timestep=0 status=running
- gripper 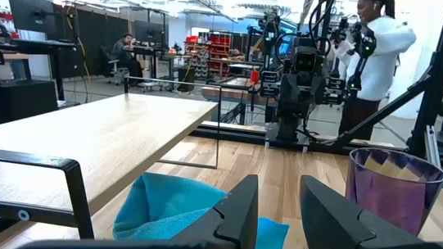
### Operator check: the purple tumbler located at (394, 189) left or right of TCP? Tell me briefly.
Right, no doubt.

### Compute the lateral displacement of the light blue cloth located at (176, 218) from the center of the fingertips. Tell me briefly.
Around 116 mm left.

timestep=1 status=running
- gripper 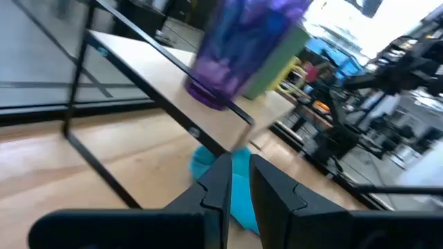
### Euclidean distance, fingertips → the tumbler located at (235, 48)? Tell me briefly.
Something like 151 mm.

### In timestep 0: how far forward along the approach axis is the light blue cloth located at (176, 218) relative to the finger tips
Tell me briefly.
The light blue cloth located at (176, 218): 188 mm.

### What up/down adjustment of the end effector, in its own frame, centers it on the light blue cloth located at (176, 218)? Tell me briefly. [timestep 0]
Just 151 mm down.

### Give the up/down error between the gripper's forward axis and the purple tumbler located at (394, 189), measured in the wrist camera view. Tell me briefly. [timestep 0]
Looks like 66 mm down.

